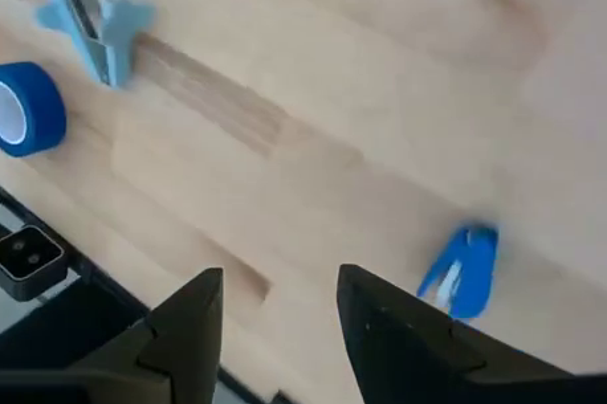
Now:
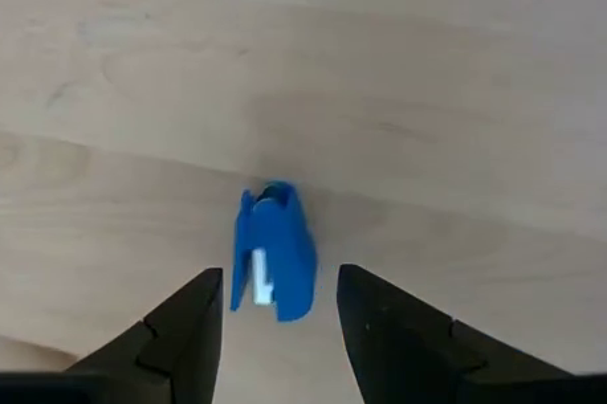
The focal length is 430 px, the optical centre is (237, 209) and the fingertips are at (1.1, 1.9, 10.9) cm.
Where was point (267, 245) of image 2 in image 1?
[464, 263]
